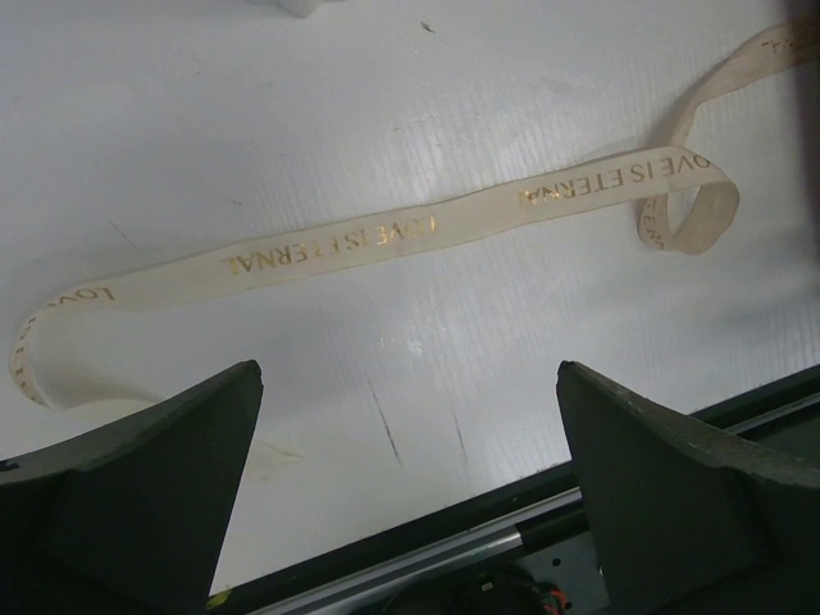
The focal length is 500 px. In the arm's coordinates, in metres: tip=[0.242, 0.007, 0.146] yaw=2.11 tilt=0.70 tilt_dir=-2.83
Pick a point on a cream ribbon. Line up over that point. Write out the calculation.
Cream ribbon: at (654, 173)
Where the gripper would land: (365, 296)
Gap right in the image ≈ 0.167 m
Gap up in the image ≈ 0.068 m
Image right, in the arm's axes = (cos(yaw), sin(yaw)) = (cos(2.11), sin(2.11)) = (-0.513, 0.858)
Image up, in the arm's axes = (-sin(yaw), cos(yaw)) = (-0.858, -0.513)
Move = gap right * image right + gap up * image up = 0.167 * (-0.513, 0.858) + 0.068 * (-0.858, -0.513) = (-0.144, 0.108) m
Target = tip + move = (0.242, 0.007) + (-0.144, 0.108) = (0.098, 0.115) m
Distance to move = sqrt((-0.144)^2 + 0.108^2) = 0.180 m
Lined up to begin with (within 0.02 m)? 0.180 >= 0.02, so no
